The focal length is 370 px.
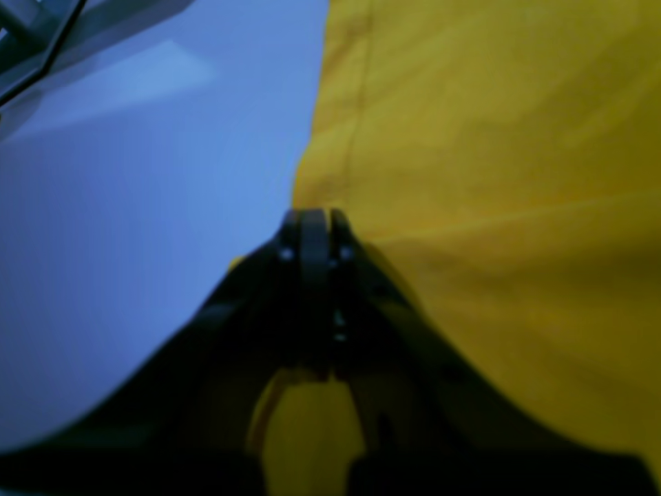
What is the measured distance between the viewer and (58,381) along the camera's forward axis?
0.176 metres

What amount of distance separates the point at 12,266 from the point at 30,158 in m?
0.105

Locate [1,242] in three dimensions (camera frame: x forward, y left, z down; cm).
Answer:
(26.9, 25.0, -0.4)

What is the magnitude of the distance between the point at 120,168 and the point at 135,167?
0.015m

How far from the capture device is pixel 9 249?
0.257 meters

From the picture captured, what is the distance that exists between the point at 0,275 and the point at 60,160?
3.60 inches

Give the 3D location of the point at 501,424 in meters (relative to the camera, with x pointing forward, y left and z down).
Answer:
(0.055, -0.025, 0.026)

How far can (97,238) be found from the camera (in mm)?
203

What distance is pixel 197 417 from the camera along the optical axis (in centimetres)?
5.9

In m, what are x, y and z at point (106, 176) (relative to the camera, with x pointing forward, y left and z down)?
(0.221, 0.137, -0.043)

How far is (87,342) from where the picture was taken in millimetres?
175

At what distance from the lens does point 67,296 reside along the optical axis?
198 millimetres

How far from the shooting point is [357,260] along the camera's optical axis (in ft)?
0.317

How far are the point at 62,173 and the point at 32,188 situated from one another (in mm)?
43

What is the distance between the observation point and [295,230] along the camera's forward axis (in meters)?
0.106

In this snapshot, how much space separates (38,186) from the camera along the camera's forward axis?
0.270m
